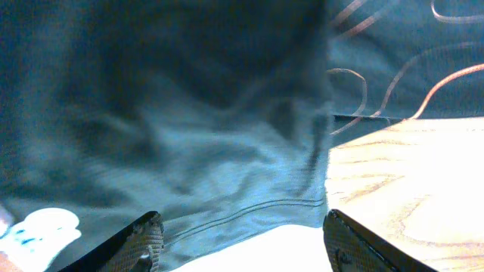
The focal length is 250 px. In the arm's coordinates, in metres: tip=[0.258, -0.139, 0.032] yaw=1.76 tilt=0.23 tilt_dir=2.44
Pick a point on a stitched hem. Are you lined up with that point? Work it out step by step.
Stitched hem: at (249, 211)
Going straight down, the gripper lands at: (228, 174)
Gap right in the picture ≈ 0.013 m
Gap up in the picture ≈ -0.025 m
Picture right, in the arm's axes = (cos(yaw), sin(yaw)) = (cos(1.76), sin(1.76)) = (-0.188, 0.982)
Picture up, in the arm's axes = (-sin(yaw), cos(yaw)) = (-0.982, -0.188)
Move = gap right × picture right + gap up × picture up = 0.013 × (-0.188, 0.982) + (-0.025) × (-0.982, -0.188) = (0.022, 0.017) m
New position = tip + move = (0.258, -0.139) + (0.022, 0.017) = (0.280, -0.122) m
Distance to move = √(0.022² + 0.017²) = 0.028 m
Lined up (within 0.02 m)? 0.028 ≥ 0.02, so no
